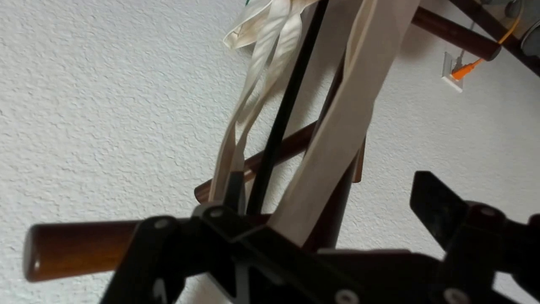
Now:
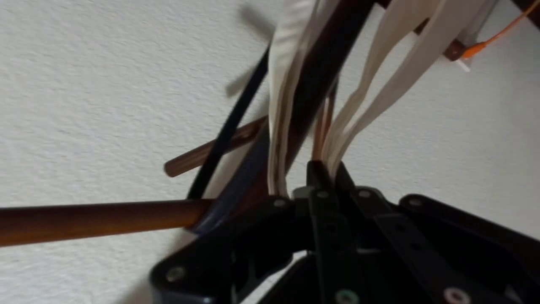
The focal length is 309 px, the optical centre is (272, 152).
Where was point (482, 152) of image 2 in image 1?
[490, 168]
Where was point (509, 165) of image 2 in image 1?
[516, 179]
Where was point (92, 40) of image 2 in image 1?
[96, 72]
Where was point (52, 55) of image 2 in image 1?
[53, 89]
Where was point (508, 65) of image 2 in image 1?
[494, 85]
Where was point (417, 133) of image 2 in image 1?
[428, 152]
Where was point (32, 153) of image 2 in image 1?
[30, 196]
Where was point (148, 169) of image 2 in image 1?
[164, 206]
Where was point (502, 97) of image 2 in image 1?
[495, 114]
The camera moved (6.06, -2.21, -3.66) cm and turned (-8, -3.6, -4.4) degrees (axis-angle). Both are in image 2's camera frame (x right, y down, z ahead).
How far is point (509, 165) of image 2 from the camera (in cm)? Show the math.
Same point in image 1: (516, 179)
Lens distortion: small
Corrected for the turn = (516, 179) rotated by (8, 3.6, 4.4) degrees = (546, 156)
Parallax in x = 546 - 509 = 37 px
Pixels from centre = 546 - 272 = 274 px
Depth = (focal length × move right - pixels from centre × move ahead) / parallax = (309 × 6.06 - 274 × (-3.66)) / 37 = (1872.54 - (-1002.84)) / 37 = 2875.38 / 37 = 77.7 cm
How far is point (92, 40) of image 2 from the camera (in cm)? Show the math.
Same point in image 1: (96, 72)
Lens distortion: small
Corrected for the turn = (96, 72) rotated by (8, 3.6, 4.4) degrees = (121, 14)
Parallax in x = 121 - 92 = 29 px
Pixels from centre = 121 - 272 = -151 px
Depth = (focal length × move right - pixels from centre × move ahead) / parallax = (309 × 6.06 - (-151) × (-3.66)) / 29 = (1872.54 - 552.66) / 29 = 1319.88 / 29 = 45.5 cm
